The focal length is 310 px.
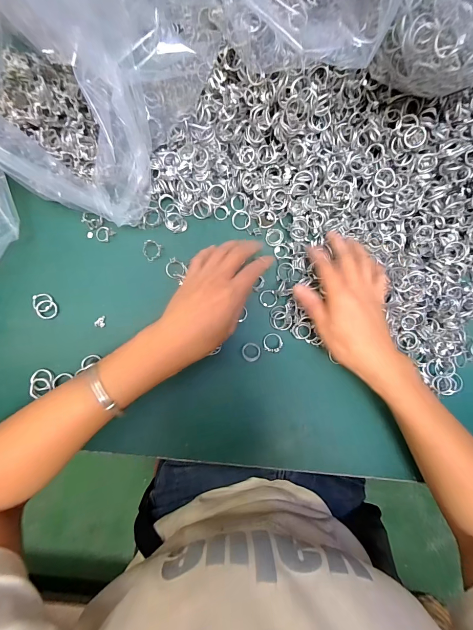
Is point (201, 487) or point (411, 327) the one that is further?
point (201, 487)

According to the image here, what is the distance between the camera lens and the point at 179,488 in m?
0.432

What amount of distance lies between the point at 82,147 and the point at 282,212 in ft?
0.752

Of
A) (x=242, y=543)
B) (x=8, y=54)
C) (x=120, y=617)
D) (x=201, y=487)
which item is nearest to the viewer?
(x=120, y=617)

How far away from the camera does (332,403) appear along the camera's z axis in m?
0.347

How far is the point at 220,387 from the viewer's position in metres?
0.343

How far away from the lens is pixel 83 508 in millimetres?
944

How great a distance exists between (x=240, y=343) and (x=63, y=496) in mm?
920

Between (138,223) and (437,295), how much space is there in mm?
363

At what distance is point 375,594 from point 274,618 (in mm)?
76

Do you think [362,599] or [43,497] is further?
[43,497]

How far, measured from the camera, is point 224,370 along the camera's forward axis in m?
0.344

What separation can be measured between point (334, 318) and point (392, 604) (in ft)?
0.708

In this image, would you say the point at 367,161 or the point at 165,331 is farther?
the point at 367,161

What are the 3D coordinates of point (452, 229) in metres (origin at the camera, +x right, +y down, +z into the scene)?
(0.249, -0.099, 0.353)

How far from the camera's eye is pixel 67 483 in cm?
92.5

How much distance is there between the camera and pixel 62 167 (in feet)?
1.118

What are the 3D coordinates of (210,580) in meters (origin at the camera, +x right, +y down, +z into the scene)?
(-0.018, 0.185, 0.214)

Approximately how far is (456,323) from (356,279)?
0.138m

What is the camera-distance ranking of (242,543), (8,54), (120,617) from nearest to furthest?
(120,617) < (242,543) < (8,54)

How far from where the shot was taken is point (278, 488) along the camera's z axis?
0.429 meters

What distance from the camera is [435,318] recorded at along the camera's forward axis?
1.153 feet

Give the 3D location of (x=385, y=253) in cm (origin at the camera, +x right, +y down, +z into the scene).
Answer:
(18.1, -7.4, 37.1)
